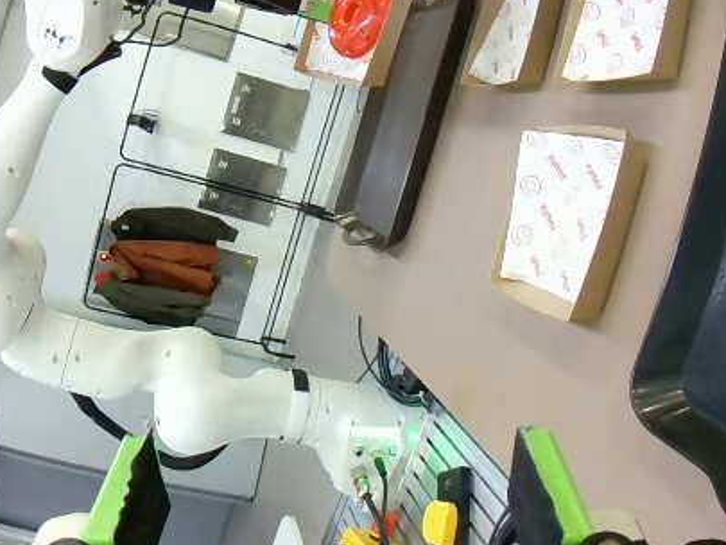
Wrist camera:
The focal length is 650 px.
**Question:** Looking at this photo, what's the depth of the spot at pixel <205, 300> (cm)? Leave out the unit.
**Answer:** 400.4

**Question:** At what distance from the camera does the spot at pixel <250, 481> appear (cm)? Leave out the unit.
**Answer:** 444.2

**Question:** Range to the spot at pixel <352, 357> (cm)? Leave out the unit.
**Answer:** 330.2

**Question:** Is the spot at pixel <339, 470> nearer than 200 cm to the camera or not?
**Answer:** Yes

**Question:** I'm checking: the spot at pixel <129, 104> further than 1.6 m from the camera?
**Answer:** Yes

